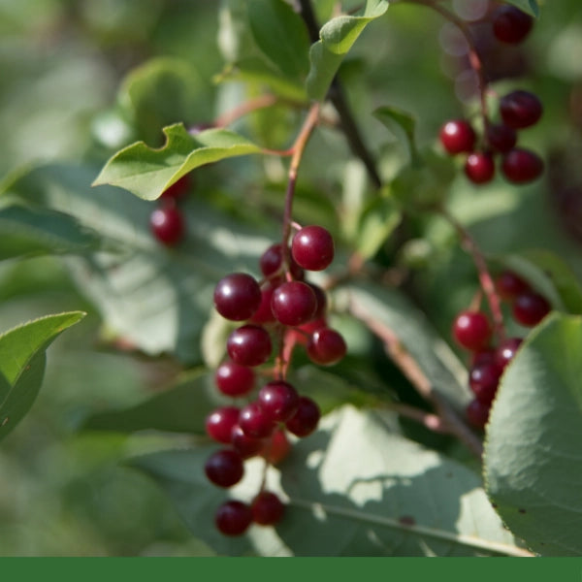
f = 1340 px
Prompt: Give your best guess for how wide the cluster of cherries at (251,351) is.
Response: ~0.8 inches.

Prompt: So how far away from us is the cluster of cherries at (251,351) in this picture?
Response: ~9.5 inches.

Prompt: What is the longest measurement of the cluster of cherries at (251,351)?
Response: ~2.3 inches.

